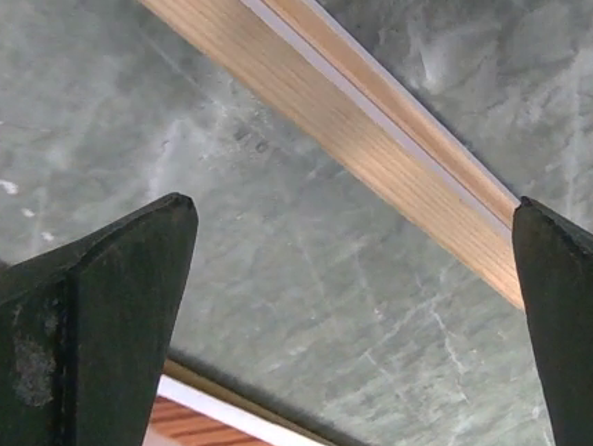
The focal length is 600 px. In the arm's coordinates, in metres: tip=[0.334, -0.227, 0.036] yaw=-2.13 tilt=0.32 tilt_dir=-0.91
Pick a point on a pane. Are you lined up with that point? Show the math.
Pane: at (4, 98)
Going straight down, the gripper lands at: (345, 160)
Offset right in the picture ≈ -0.086 m
Offset up in the picture ≈ 0.021 m
Picture right, in the arm's axes = (cos(yaw), sin(yaw)) = (cos(-2.13), sin(-2.13)) = (-0.531, -0.848)
Picture up, in the arm's axes = (-sin(yaw), cos(yaw)) = (0.848, -0.531)
Move = offset right × picture right + offset up × picture up = -0.086 × (-0.531, -0.848) + 0.021 × (0.848, -0.531) = (0.063, 0.062) m
New position = tip + move = (0.334, -0.227) + (0.063, 0.062) = (0.397, -0.165) m
Distance to move = √(0.063² + 0.062²) = 0.088 m
Lined up (within 0.02 m)? 0.088 ≥ 0.02, so no
